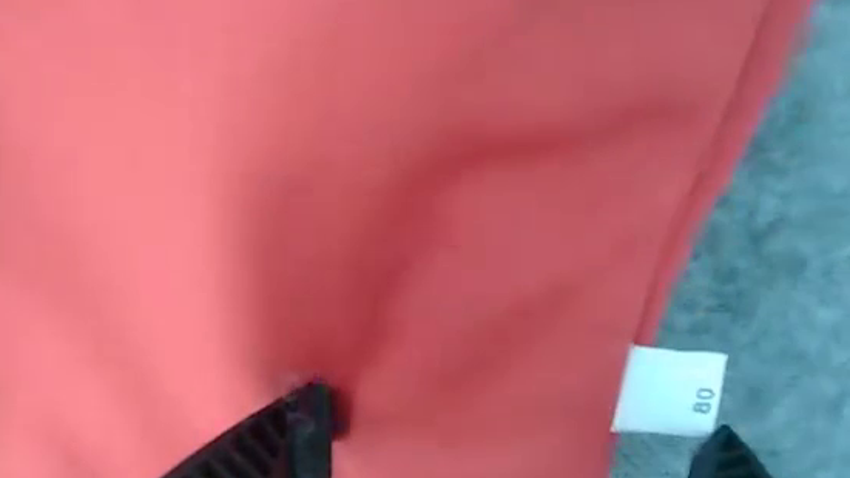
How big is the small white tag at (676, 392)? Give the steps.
Physical size ~ 2.0 cm
Opposite edges: (621, 388), (721, 396)
Size in pixels = sqrt((721 - 621)**2 + (396 - 388)**2) = 100 px
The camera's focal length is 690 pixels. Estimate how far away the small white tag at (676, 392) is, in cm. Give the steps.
Distance = focal length * physical size / size in pixels = 690 * 2.0 / 100 = 13.8 cm
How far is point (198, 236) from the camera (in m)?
0.125
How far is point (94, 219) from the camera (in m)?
0.126
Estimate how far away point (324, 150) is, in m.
0.119
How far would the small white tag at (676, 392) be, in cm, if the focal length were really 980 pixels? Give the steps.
Distance = focal length * physical size / size in pixels = 980 * 2.0 / 100 = 19.6 cm
